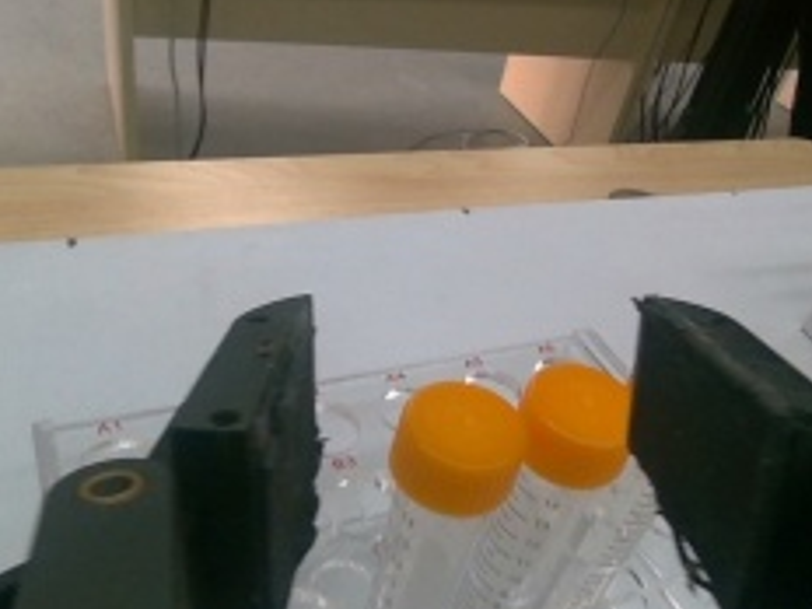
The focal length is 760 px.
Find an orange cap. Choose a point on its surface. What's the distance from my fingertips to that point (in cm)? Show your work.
Where the fingertips would meet: pixel (467, 389), depth ~ 11.2 cm
Orange cap: pixel (456, 439), depth ~ 11.8 cm
Ahead = object depth - fingertip depth = 11.8 - 11.2 = 0.6 cm
Right of the fingertips ~ -0.1 cm
Down from the fingertips ~ 0.8 cm
Total distance = sqrt(ahead**2 + right**2 + down**2) = sqrt(0.6**2 + (-0.1)**2 + 0.8**2) = 1.0 cm
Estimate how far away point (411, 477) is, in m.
0.12
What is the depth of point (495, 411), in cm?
12.5
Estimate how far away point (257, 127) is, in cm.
191.6
